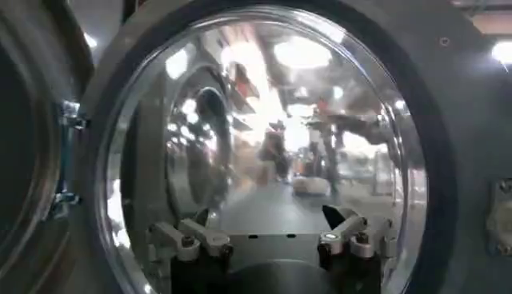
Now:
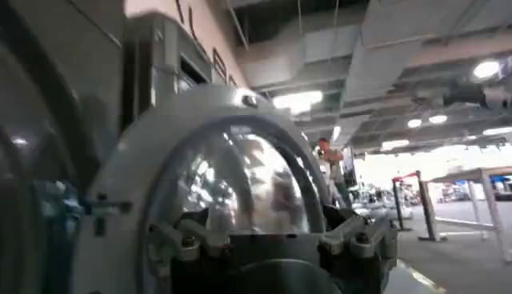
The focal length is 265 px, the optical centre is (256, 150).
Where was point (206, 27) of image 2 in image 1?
out of view
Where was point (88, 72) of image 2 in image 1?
[94, 16]
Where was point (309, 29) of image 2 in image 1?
out of view
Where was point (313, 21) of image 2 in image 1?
out of view
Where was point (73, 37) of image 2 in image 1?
out of view
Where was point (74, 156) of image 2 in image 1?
[81, 85]
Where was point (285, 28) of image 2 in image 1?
out of view
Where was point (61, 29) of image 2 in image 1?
out of view
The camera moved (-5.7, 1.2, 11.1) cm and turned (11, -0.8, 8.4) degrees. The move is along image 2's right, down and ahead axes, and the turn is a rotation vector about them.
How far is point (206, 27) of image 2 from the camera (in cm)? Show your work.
Same point in image 1: out of view, so can't triangulate
Estimated depth ≈ 345.2 cm
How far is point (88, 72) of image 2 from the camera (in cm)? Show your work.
Same point in image 1: (94, 16)
Lens distortion: small
Without the rotation = (94, 16) rotated by (-11, 0.8, -8.4) degrees = (96, 98)
Shift in y = 98 - 72 = 26 px
Pixels from centre = 98 - 150 = -52 px
Depth = (focal length * move down - pixels from centre * move ahead) / shift = (265 * 1.2 - (-52) * 11.1) / 26 = (318 - (-577.2)) / 26 = 895.2 / 26 = 34.4 cm
